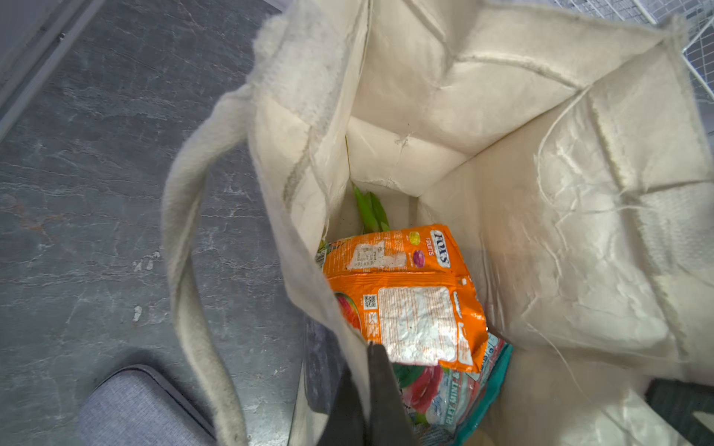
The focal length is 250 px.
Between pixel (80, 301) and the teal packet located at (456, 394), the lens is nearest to the teal packet located at (456, 394).
